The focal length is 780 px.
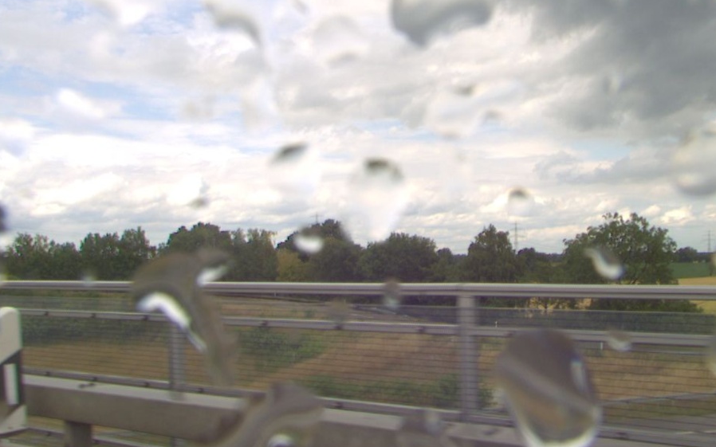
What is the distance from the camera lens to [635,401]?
45489 mm

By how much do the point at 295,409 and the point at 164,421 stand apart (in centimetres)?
732

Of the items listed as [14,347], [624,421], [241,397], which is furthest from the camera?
[241,397]

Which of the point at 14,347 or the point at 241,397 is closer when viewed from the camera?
the point at 14,347

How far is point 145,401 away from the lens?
173 feet

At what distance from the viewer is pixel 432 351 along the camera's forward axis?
76.2 m

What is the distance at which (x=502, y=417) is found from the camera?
42968mm

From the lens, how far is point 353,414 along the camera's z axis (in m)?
44.3

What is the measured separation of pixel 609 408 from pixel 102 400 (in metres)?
32.4

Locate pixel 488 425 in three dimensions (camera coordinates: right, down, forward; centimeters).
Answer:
(705, 1045, 4139)

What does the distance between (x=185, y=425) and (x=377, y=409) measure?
427 inches

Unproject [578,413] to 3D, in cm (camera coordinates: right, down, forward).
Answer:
(1283, 1066, 4458)

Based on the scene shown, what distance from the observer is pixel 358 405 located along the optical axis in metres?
48.0

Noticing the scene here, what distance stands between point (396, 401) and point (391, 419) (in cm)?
292

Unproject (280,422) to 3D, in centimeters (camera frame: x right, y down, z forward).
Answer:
(-412, 1025, 4152)

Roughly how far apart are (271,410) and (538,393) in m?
19.7

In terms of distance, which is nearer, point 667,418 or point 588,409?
point 667,418

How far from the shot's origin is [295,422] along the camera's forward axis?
137ft

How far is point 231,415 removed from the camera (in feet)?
151

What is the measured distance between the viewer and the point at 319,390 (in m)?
43.7

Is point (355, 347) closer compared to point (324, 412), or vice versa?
point (324, 412)

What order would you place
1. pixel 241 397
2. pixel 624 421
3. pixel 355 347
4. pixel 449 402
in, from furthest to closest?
pixel 355 347 → pixel 241 397 → pixel 449 402 → pixel 624 421

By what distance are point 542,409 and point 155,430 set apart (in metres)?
22.3
